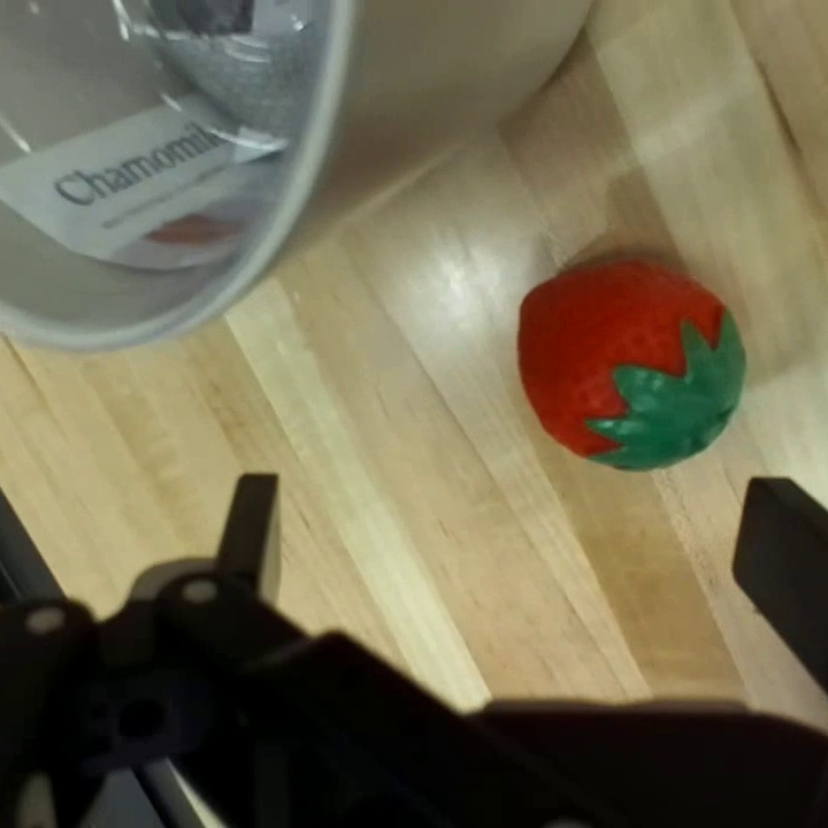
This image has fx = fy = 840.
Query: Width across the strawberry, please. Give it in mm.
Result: 44 millimetres
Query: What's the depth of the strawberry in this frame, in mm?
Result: 166 millimetres
